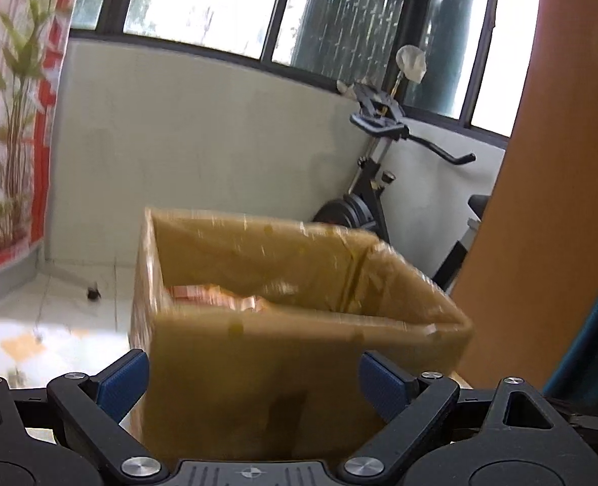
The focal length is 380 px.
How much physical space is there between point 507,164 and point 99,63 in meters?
1.460

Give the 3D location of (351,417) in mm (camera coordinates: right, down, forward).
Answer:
(46, 143, 288)

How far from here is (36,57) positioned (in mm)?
890

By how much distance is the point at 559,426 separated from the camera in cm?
6.4

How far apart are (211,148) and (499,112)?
128.3 centimetres

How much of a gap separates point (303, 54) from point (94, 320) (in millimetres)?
1561

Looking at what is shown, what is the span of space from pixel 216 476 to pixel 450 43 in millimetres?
2139

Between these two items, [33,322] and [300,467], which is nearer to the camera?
[300,467]

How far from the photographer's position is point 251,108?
1.609 m

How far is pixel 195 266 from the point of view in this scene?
1.326ft

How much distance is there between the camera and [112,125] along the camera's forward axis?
1379 mm

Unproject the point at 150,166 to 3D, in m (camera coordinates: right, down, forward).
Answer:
(-0.630, -0.333, 1.517)

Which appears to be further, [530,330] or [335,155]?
[335,155]

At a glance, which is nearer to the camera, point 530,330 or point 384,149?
point 530,330

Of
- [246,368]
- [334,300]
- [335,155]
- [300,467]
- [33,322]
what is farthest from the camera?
[335,155]

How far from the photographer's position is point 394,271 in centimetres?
43.6

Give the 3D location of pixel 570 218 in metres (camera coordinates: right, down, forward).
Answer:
(0.463, -0.047, 0.518)

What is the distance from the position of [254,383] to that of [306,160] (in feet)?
5.424

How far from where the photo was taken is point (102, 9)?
1272 millimetres

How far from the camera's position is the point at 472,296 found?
70.7cm

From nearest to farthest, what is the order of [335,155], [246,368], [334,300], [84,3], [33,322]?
[246,368]
[334,300]
[33,322]
[84,3]
[335,155]

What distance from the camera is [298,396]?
263mm

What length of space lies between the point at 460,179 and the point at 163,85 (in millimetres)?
1267
